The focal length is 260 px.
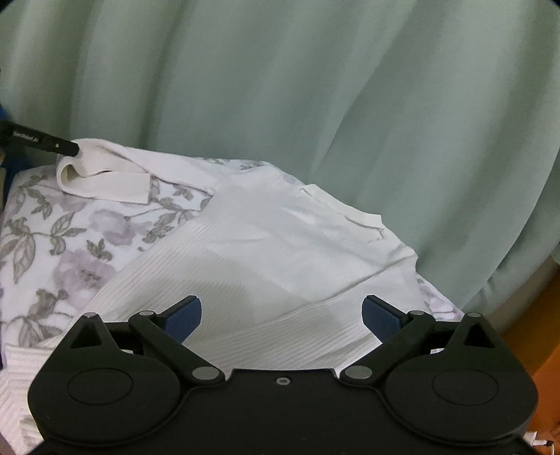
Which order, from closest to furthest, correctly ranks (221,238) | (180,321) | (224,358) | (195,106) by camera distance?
(180,321), (224,358), (221,238), (195,106)

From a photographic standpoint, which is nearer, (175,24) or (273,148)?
(175,24)

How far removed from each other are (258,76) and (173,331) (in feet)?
1.691

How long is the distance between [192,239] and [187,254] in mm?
22

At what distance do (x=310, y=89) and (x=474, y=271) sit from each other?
1.500 ft

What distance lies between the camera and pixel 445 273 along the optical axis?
396 millimetres

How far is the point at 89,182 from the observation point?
0.274 m

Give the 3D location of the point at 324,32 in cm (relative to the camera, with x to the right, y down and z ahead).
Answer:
(7.5, -39.4, 38.5)

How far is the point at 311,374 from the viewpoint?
0.058m

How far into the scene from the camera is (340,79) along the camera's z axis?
1.415ft

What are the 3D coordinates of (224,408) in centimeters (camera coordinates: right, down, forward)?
(-1.3, 3.6, 4.5)

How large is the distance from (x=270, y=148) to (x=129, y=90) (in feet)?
1.071

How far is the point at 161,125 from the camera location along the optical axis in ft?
1.549

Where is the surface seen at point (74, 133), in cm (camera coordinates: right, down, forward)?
(-39.5, -19.4, 34.1)

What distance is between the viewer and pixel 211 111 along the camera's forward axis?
48.8cm

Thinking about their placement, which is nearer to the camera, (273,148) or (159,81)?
(159,81)

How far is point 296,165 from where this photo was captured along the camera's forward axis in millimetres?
549

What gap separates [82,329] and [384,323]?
0.389 ft

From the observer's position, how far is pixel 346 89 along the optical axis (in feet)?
1.433

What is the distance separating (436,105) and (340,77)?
19.1 cm

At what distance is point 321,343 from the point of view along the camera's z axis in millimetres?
221

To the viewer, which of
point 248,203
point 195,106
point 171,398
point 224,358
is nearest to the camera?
point 171,398
